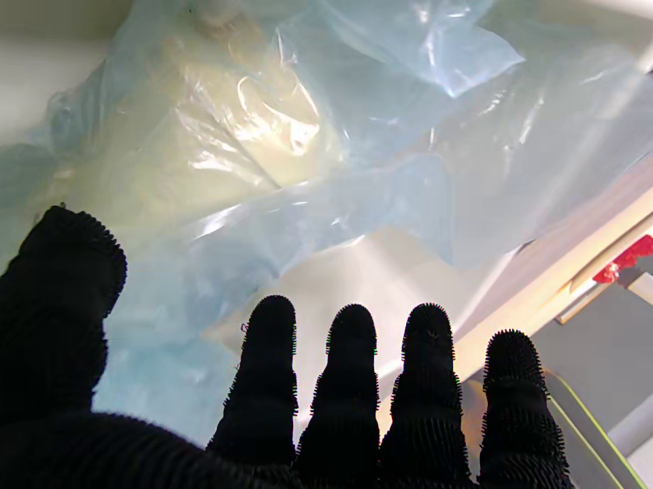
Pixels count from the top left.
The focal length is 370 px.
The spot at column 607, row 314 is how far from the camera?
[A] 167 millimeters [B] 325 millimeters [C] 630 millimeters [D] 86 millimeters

[B] 325 millimeters

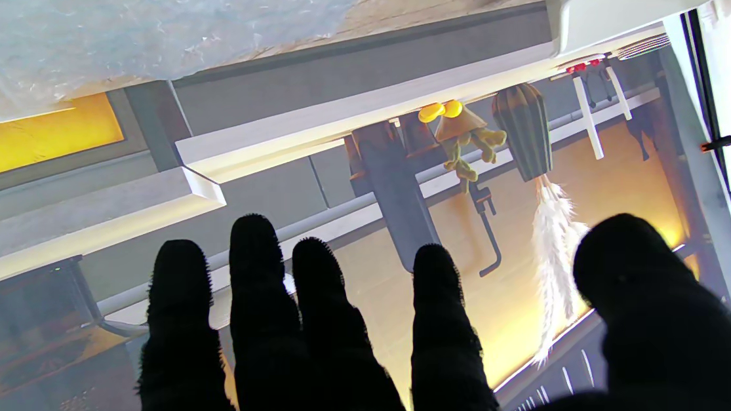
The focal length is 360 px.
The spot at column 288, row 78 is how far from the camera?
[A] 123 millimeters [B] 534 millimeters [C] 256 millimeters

[B] 534 millimeters

